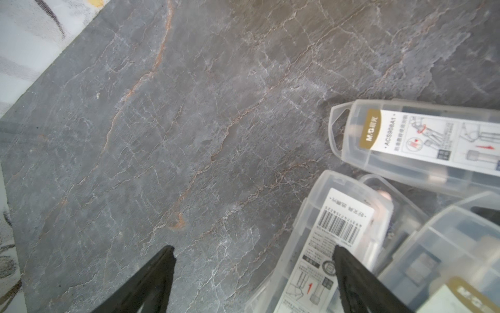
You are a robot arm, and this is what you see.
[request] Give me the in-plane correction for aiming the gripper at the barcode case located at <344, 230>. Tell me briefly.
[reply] Translate 4.8 cm right and 1.1 cm up.
